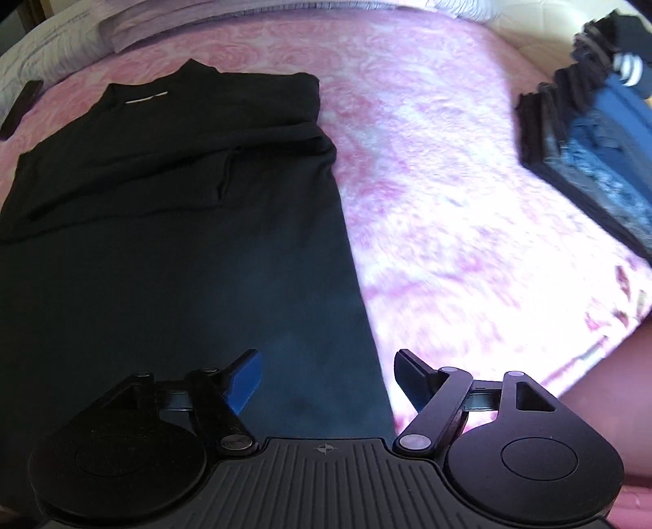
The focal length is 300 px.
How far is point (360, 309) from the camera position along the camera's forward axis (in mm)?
242

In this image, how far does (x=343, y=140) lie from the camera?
306mm

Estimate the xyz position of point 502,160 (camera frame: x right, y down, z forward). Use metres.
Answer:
(0.242, -0.166, 0.325)

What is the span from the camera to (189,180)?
0.272 m

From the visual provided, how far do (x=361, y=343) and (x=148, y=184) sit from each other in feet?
0.862

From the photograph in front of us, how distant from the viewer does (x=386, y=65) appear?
0.370 metres

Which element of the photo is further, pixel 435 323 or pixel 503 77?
pixel 503 77

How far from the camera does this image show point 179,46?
1.234ft

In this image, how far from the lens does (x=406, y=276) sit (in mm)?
255

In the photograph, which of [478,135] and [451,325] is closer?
[451,325]

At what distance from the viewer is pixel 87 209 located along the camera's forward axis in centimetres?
25.7

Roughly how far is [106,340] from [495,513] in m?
0.282

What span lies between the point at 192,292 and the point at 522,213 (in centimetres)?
36.3

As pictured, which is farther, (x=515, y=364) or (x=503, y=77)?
(x=503, y=77)

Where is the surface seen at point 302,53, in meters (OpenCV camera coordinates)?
(-0.025, -0.359, 0.370)

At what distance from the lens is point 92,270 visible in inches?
9.22

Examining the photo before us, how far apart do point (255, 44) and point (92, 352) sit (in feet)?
1.641

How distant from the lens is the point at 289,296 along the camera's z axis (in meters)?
0.240

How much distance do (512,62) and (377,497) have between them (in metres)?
0.799

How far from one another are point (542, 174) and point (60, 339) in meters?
0.604

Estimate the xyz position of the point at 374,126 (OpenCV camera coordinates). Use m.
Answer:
(0.065, -0.186, 0.318)
